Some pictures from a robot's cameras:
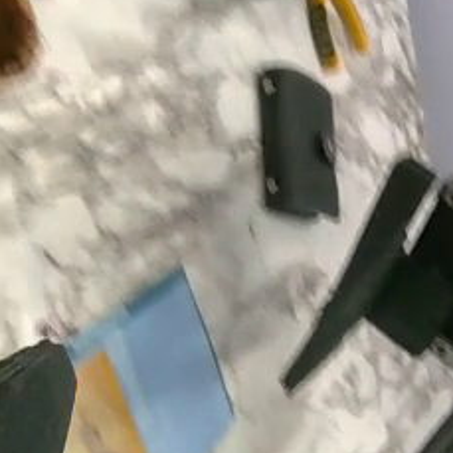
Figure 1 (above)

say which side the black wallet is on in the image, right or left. Right
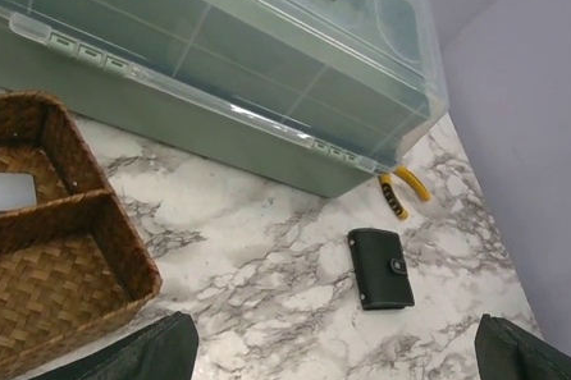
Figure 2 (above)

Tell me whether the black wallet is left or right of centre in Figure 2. Right
